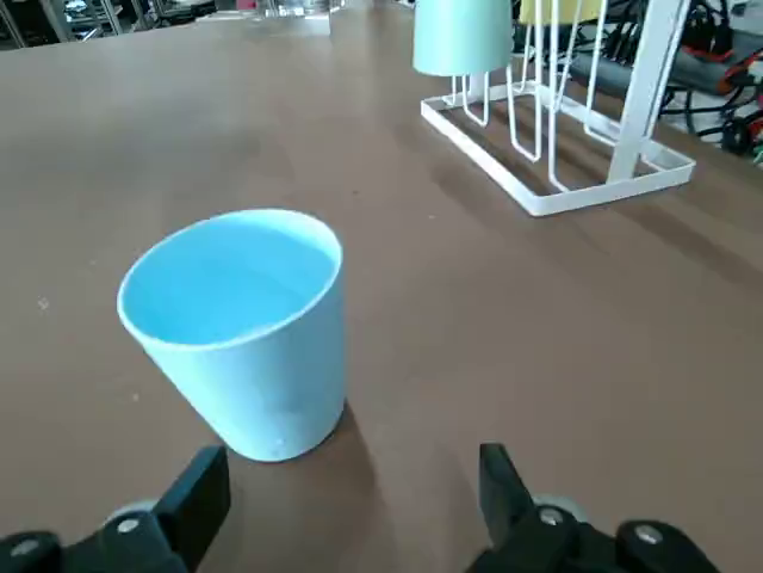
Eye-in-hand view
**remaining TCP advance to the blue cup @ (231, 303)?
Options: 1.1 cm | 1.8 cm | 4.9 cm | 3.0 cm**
4.9 cm

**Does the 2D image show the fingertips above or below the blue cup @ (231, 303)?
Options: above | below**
below

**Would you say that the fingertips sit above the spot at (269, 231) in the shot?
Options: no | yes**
no

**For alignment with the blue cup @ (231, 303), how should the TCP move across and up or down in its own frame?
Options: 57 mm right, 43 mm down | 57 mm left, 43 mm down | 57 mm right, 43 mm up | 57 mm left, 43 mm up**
57 mm left, 43 mm up

